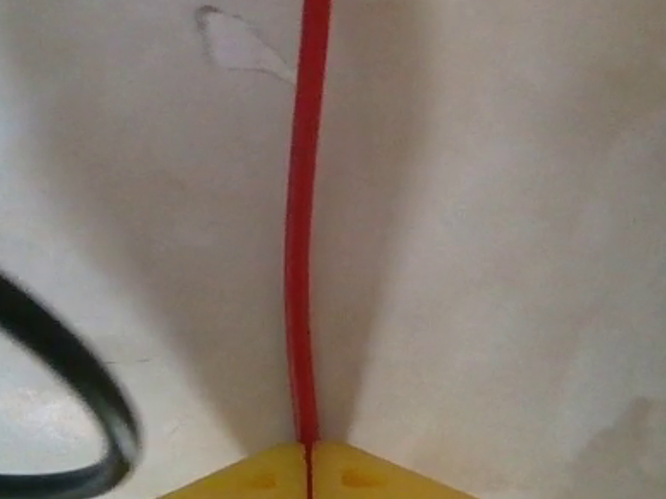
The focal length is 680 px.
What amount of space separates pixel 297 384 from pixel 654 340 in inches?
1.95

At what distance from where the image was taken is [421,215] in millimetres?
90

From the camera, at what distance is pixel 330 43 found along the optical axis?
0.282 ft

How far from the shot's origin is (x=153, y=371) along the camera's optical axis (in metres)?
0.092

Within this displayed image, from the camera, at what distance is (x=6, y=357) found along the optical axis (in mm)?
90

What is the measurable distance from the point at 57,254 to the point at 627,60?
0.079 m

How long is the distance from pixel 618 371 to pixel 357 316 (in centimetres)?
3.7

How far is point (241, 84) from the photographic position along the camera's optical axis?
0.086 m

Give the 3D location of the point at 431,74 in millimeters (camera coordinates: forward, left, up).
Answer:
(87, -13, 23)

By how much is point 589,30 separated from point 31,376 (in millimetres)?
87

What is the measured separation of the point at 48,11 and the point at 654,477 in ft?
0.342

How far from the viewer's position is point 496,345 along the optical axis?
9.4cm

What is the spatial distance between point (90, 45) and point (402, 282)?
0.051 meters

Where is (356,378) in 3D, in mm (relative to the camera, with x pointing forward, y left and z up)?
(94, -3, -18)

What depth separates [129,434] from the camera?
9.3cm

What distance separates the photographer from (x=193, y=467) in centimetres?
9.4

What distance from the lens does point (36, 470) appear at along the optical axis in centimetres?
9.3

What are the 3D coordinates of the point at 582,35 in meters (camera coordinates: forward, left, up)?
(0.088, -0.032, 0.028)
